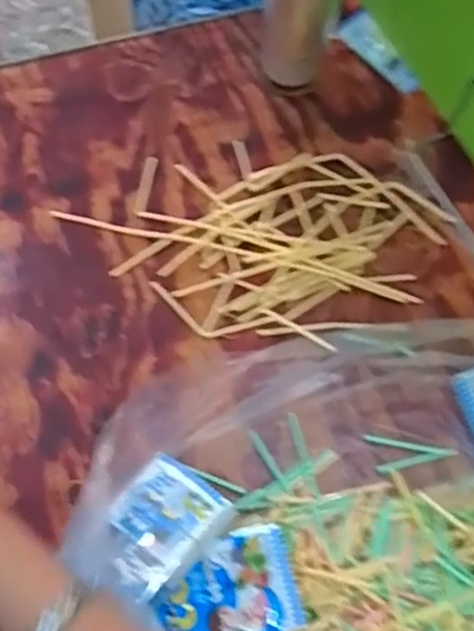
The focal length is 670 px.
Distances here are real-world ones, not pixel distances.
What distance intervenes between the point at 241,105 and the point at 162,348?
0.854ft

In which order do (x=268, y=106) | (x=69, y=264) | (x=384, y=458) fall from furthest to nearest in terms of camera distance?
(x=268, y=106) > (x=69, y=264) > (x=384, y=458)

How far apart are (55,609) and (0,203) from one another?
0.412m

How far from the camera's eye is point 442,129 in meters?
0.653

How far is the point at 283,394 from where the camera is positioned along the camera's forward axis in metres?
0.520

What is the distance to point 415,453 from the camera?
0.515 m

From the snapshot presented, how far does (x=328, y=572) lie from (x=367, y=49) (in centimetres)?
49.6

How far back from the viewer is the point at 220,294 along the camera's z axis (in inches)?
22.05

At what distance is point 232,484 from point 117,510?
9.1 cm

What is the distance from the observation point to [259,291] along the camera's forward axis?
56.2cm

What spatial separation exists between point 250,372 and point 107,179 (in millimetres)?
233

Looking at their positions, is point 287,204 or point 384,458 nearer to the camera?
point 384,458

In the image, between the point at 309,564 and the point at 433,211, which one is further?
the point at 433,211

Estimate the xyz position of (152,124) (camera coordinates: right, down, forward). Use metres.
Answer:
(-0.081, -0.178, 0.637)

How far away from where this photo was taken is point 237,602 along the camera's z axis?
1.386 ft

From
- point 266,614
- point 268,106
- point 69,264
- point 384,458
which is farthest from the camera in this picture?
point 268,106

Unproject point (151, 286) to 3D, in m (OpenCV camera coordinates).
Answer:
(-0.074, -0.024, 0.565)

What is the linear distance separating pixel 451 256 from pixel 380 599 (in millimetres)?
304

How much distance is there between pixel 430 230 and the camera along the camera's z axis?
610mm

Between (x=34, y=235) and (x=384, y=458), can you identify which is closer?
(x=384, y=458)

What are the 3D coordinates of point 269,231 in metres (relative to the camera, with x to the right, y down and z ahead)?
(0.027, -0.071, 0.584)

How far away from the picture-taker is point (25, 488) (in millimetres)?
482

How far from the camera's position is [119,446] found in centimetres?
46.8
